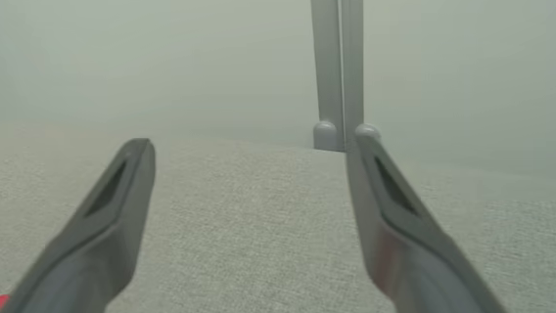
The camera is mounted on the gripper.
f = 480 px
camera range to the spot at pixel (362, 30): 70.1cm
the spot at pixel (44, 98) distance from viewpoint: 104.0cm
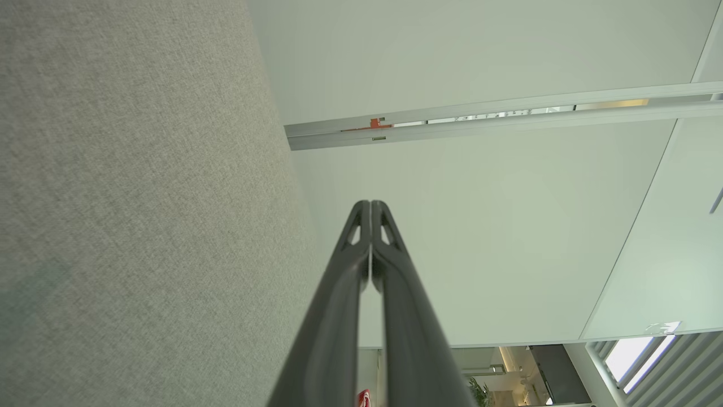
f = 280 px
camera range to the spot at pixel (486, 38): 59.3cm
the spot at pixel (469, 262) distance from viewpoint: 92.1cm
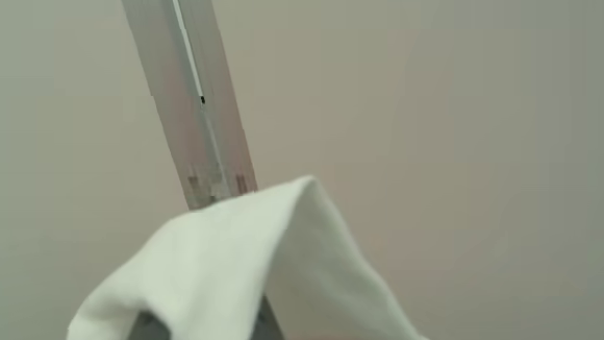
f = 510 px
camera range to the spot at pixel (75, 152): 51.4cm
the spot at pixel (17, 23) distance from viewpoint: 46.9cm
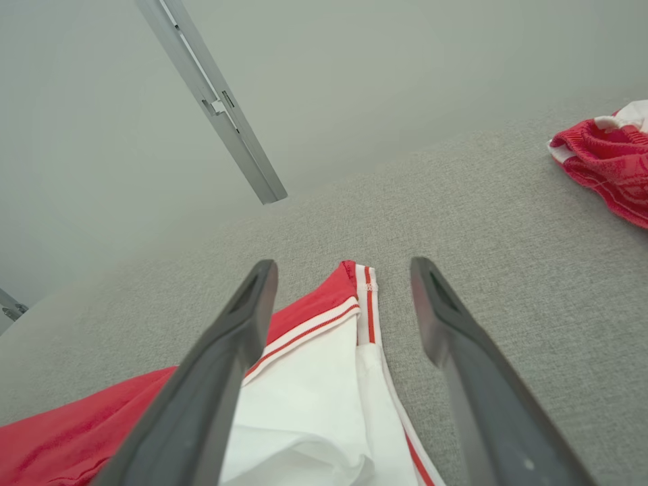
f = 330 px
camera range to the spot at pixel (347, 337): 21.2cm
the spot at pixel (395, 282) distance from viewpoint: 25.3cm
